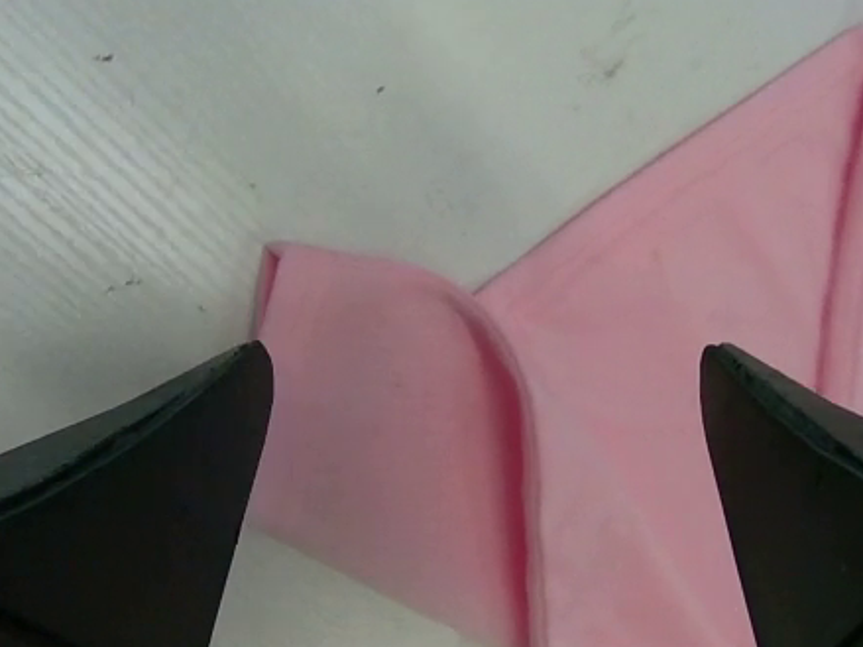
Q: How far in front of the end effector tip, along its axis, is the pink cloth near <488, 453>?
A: 3.6 centimeters
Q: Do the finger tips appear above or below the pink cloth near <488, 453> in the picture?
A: above
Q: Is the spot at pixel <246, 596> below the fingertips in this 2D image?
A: yes
